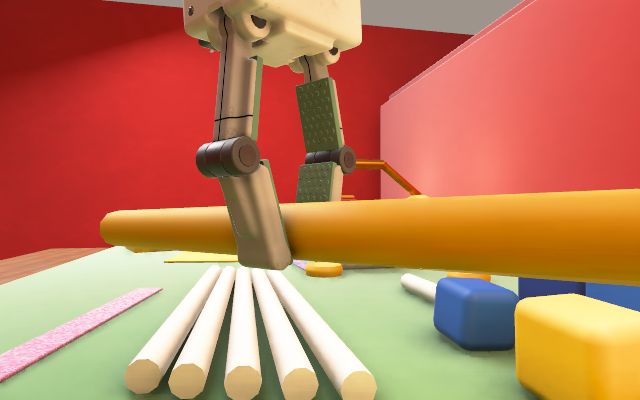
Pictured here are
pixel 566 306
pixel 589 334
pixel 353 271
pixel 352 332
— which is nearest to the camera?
pixel 589 334

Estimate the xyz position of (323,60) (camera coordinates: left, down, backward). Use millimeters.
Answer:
(-2, -73, -217)

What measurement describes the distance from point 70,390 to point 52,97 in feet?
9.297

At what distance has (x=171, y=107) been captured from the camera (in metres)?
2.728

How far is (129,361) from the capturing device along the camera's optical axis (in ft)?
1.192

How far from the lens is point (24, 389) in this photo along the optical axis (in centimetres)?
30.8

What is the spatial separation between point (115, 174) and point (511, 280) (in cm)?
254.0

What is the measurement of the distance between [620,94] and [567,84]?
183mm

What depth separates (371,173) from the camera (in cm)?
300.0

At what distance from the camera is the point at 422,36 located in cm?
309.7

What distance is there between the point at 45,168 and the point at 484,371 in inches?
114.74

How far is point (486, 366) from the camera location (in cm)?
35.3

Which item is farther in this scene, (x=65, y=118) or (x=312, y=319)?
(x=65, y=118)

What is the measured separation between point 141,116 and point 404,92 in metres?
1.680

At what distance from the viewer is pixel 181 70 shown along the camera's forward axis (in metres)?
2.744

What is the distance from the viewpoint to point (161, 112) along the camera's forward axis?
2715 millimetres

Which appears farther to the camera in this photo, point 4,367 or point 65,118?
point 65,118

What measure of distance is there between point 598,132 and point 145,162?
8.080 feet

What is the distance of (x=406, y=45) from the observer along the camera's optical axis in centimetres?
307.0

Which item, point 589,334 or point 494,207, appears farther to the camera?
point 589,334

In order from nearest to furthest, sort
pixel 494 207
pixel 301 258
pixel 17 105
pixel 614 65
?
pixel 494 207 < pixel 301 258 < pixel 614 65 < pixel 17 105

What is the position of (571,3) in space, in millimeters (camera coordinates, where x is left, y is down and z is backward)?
(-723, -565, -1187)

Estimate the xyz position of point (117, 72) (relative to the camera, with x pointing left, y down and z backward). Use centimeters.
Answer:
(130.6, -82.3, -266.4)
